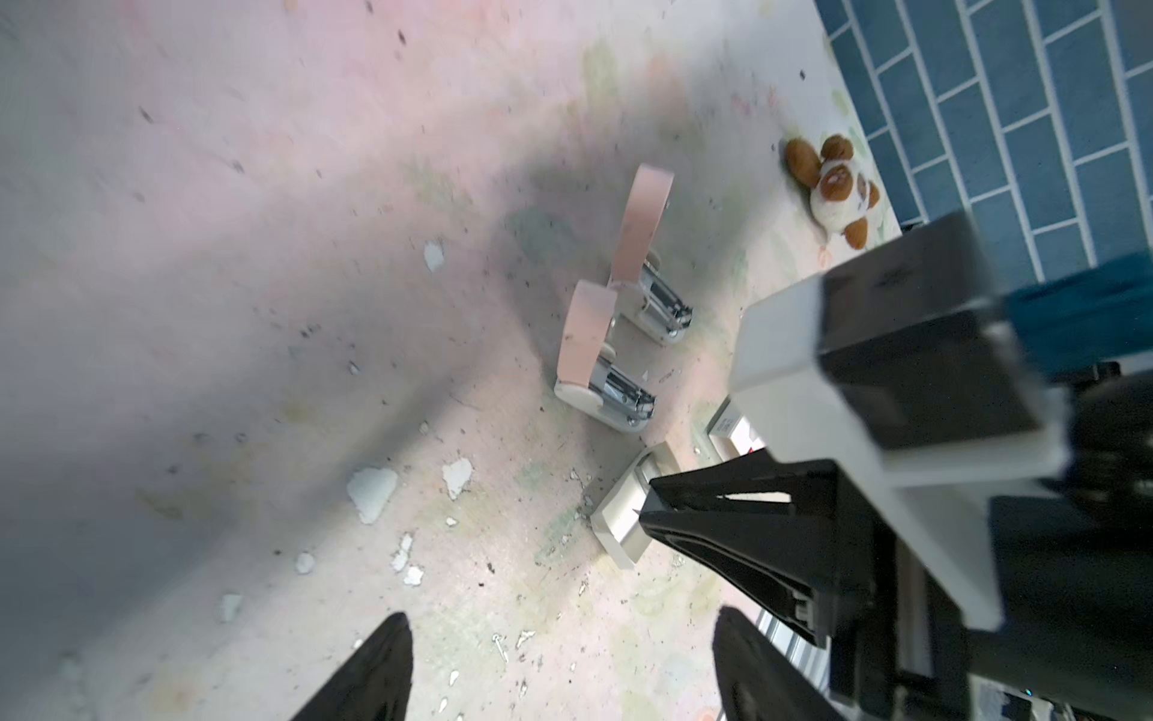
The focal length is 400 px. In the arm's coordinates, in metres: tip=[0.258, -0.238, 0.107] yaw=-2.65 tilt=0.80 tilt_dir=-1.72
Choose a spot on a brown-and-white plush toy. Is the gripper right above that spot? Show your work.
Brown-and-white plush toy: pixel (847, 196)
Going straight down, the gripper lands at: (437, 550)
Gap right in the image: about 0.330 m
Gap up in the image: about 0.245 m
Image right, in the arm's axes = (cos(yaw), sin(yaw)) = (cos(-2.65), sin(-2.65)) = (-0.882, -0.472)
Image up, in the arm's axes = (-sin(yaw), cos(yaw)) = (0.472, -0.882)
Move = gap right * image right + gap up * image up = 0.330 * (-0.882, -0.472) + 0.245 * (0.472, -0.882) = (-0.175, -0.372) m
Goal = tip + move = (0.258, -0.238) + (-0.175, -0.372) = (0.083, -0.610) m
Distance to move = sqrt((-0.175)^2 + (-0.372)^2) = 0.411 m
Lined up (within 0.02 m)? 0.411 >= 0.02, so no
